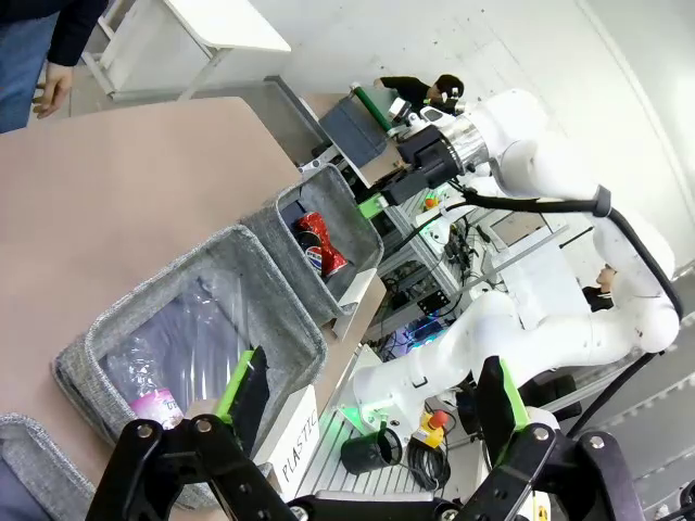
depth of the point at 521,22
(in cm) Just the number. 235.7
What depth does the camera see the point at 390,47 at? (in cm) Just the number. 282.5
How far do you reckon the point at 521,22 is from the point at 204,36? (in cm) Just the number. 252.9
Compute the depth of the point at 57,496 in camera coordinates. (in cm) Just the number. 23.7
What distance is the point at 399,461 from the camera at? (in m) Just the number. 0.742
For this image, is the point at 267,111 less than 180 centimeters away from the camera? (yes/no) no
